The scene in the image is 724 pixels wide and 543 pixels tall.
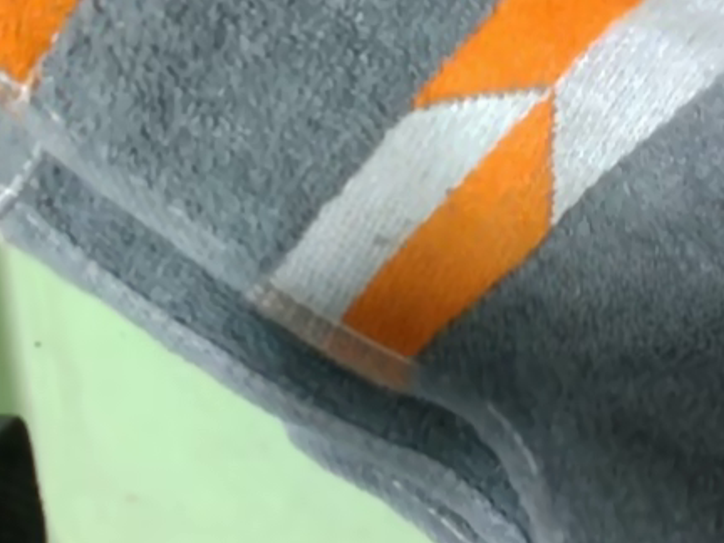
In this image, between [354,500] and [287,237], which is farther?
[354,500]

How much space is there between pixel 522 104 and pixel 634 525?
0.074 meters

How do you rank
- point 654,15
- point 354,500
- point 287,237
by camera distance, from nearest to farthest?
point 654,15 < point 287,237 < point 354,500

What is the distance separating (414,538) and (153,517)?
6.5 cm

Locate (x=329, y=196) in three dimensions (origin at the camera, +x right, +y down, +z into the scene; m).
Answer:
(-0.005, -0.012, 0.166)

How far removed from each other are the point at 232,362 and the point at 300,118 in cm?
4.5

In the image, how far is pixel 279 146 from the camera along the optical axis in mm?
163

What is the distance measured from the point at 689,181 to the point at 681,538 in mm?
60

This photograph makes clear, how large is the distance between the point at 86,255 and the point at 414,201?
56 mm

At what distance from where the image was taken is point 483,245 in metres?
0.169

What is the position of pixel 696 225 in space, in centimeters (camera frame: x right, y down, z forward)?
(5.3, -0.7, 15.9)

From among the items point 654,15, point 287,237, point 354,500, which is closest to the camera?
point 654,15

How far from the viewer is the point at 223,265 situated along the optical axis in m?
0.171

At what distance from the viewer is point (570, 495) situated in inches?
7.02

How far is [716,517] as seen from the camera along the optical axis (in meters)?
0.169

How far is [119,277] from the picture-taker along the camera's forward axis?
174 mm

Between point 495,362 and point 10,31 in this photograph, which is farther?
point 495,362

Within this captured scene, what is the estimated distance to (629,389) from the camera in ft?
0.563

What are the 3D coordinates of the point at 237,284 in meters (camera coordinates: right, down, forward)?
(-0.021, 0.002, 0.173)

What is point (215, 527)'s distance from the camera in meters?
0.255

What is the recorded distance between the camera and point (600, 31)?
5.87 inches

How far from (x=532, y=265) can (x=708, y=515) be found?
0.165 ft

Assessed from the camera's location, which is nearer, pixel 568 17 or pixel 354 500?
pixel 568 17
